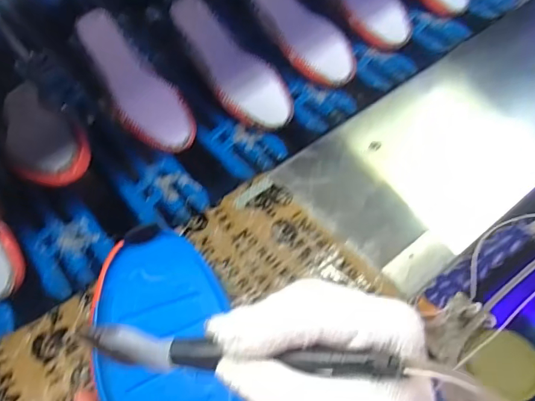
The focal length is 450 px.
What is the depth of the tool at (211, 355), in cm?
22.5
